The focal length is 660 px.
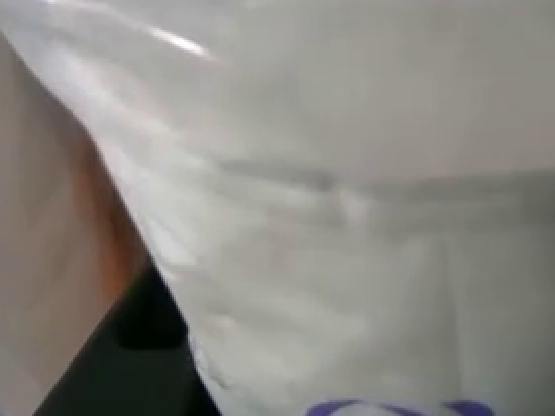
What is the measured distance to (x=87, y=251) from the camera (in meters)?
0.174

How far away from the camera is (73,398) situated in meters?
0.085

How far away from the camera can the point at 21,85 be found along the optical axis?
15.3cm

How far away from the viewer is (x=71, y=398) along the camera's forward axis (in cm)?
8.5

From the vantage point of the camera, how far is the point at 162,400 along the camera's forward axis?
82 mm
